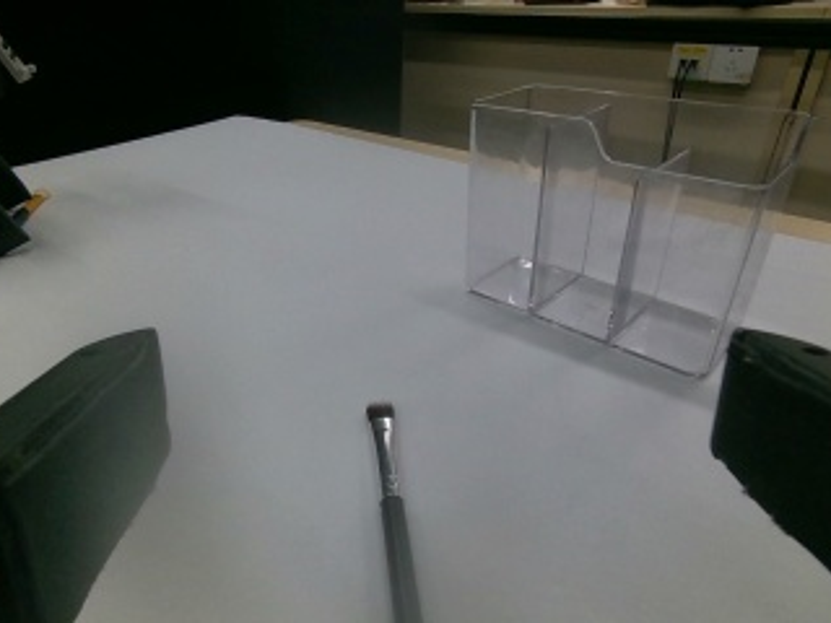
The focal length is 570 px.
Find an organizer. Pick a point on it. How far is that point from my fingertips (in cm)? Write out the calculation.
Where the fingertips would meet: at (430, 343), depth ~ 11.2 cm
Organizer: at (629, 185), depth ~ 22.3 cm
Ahead = object depth - fingertip depth = 22.3 - 11.2 = 11.1 cm
Right of the fingertips ~ 8.8 cm
Down from the fingertips ~ -5.6 cm
Total distance = sqrt(ahead**2 + right**2 + down**2) = sqrt(11.1**2 + 8.8**2 + (-5.6)**2) = 15.2 cm
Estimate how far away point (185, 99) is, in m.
1.008
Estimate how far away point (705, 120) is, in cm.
24.6
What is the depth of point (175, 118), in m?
1.009
